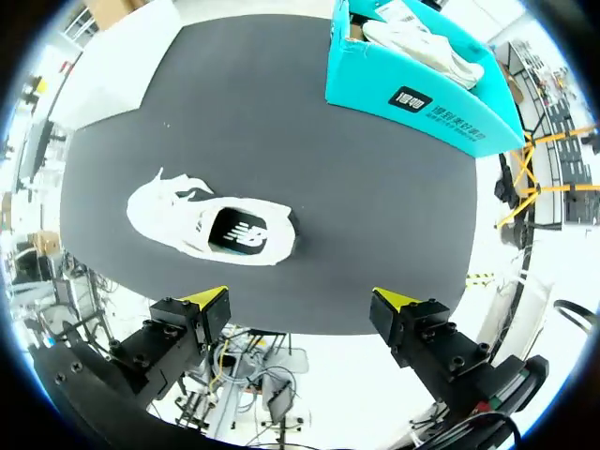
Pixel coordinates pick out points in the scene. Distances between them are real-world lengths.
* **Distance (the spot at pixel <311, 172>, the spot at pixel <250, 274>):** 190 millimetres.
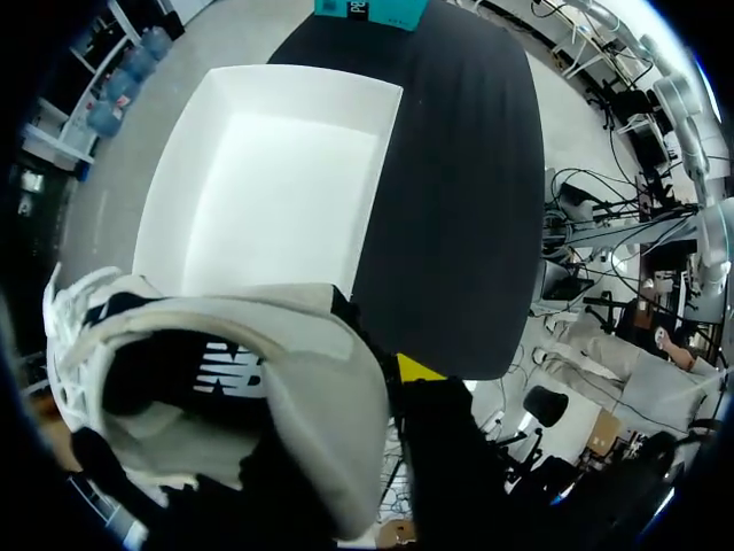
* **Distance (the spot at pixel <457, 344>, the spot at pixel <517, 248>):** 237 millimetres.
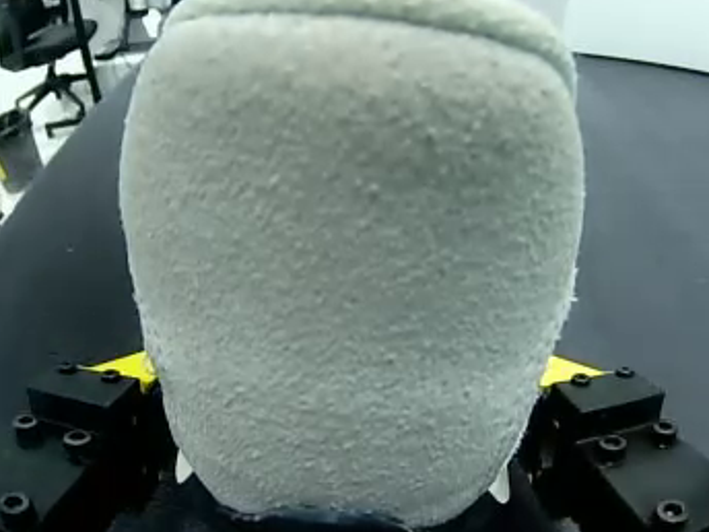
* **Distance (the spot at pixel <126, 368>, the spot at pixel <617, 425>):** 102 millimetres.
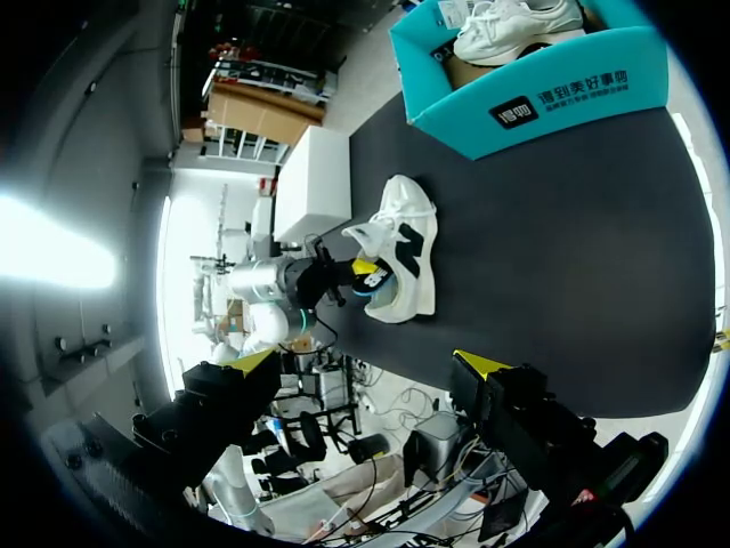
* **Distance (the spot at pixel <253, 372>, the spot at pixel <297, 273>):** 358 millimetres.
